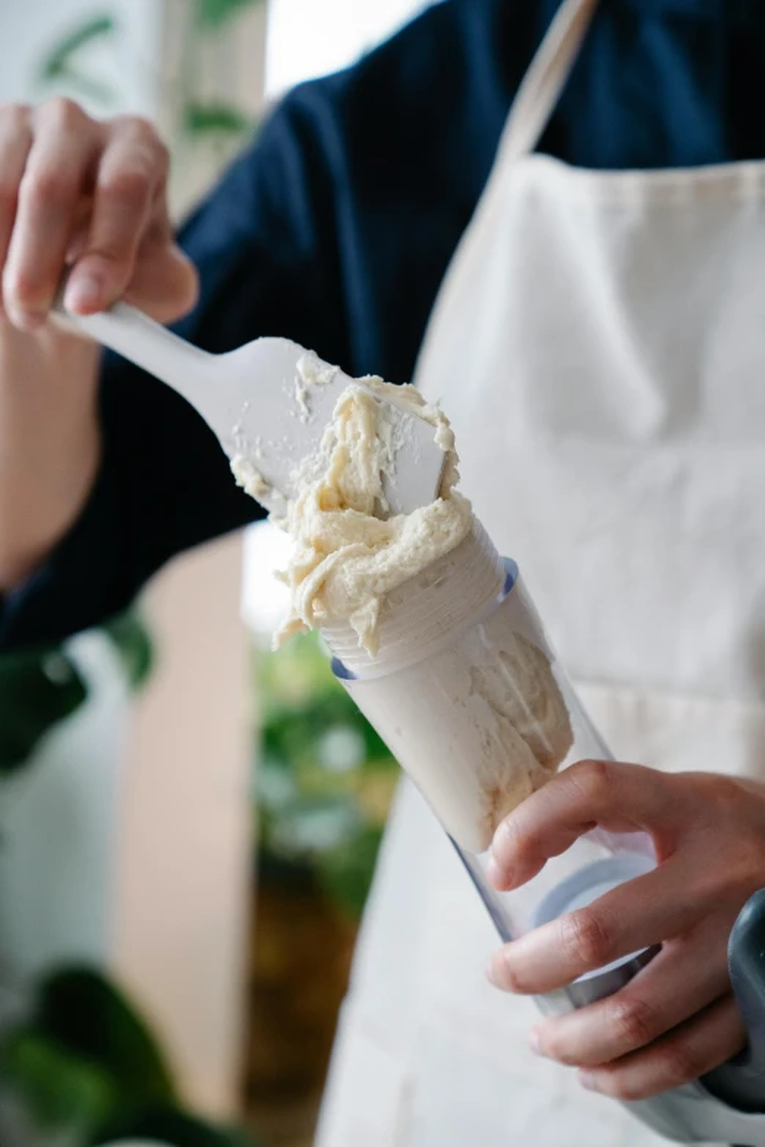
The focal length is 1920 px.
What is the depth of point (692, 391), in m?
0.876
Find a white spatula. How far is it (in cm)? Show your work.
Position in the image: (264, 403)
Opposite edges: (56, 306), (437, 485)
Apparent size = √((437 - 56)² + (485 - 306)²) = 421 px
Real size ≈ 15.0 cm
Depth = focal length · real size / apparent size = 1920 · 15.0 / 421 = 68.4 cm
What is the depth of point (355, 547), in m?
0.644
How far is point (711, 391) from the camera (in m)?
0.872
